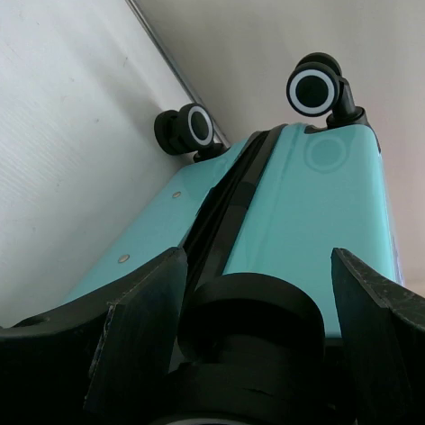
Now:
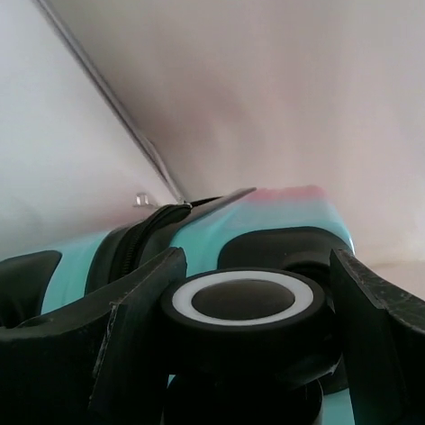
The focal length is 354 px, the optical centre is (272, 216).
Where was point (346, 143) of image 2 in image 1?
[416, 160]
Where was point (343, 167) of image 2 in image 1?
[416, 184]
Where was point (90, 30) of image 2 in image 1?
[201, 80]
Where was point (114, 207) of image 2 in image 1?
hidden
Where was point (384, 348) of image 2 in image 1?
on the gripper
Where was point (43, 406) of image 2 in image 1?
on the gripper
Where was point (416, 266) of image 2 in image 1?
out of view
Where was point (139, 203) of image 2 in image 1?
hidden
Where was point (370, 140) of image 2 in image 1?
out of view
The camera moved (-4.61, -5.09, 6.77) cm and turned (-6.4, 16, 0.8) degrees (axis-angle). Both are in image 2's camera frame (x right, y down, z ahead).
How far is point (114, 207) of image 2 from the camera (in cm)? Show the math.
Match in image 1: hidden, so can't triangulate
Depth by eye ≈ 39.0 cm
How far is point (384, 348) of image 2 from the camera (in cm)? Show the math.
Match in image 1: it moves with the camera, so can't triangulate
Depth by eye ≈ 7.9 cm
